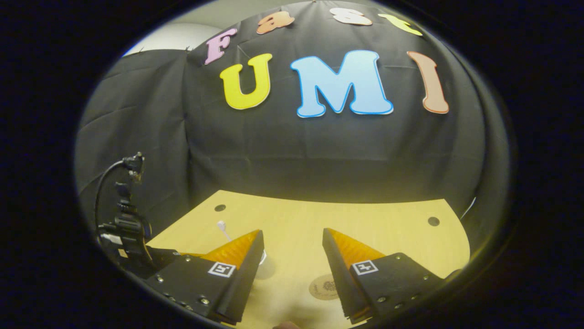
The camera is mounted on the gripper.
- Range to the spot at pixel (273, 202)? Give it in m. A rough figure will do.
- Approximately 0.61 metres.
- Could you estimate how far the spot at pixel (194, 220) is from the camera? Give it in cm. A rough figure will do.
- Around 49 centimetres.
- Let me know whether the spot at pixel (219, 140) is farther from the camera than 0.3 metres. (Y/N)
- Y.
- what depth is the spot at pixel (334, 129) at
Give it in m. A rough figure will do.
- About 0.51 metres from the camera.
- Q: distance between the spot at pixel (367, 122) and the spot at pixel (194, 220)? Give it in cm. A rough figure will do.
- roughly 80 centimetres
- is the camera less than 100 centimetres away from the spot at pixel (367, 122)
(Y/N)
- Y.
